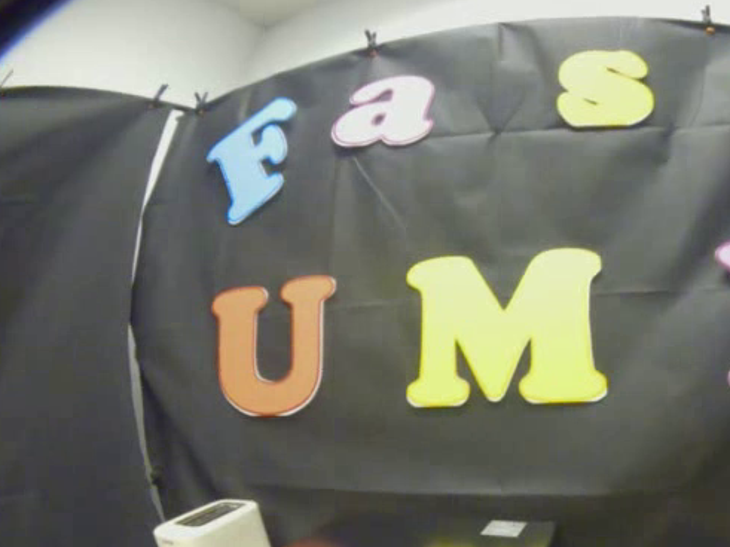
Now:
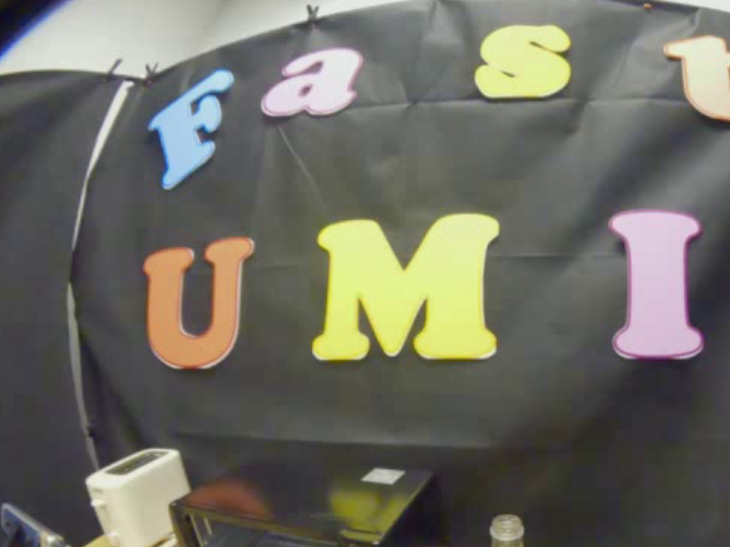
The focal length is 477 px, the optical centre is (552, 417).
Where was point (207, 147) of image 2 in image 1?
[275, 180]
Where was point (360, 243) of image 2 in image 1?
[453, 280]
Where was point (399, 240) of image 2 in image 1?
[495, 277]
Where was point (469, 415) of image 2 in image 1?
[582, 460]
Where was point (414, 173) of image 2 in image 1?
[504, 206]
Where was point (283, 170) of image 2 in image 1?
[362, 204]
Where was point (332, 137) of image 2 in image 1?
[412, 169]
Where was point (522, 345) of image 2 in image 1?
[634, 385]
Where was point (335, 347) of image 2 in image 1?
[432, 392]
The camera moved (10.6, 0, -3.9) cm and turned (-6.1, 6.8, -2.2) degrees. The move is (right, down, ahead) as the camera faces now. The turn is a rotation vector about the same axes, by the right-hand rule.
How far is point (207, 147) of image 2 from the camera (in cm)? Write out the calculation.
Match in image 1: (275, 180)
Lens distortion: too large to triangulate
Depth by eye ≈ 67.9 cm
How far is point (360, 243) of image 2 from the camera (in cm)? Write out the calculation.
Match in image 1: (453, 280)
Lens distortion: too large to triangulate
Depth by eye ≈ 80.5 cm
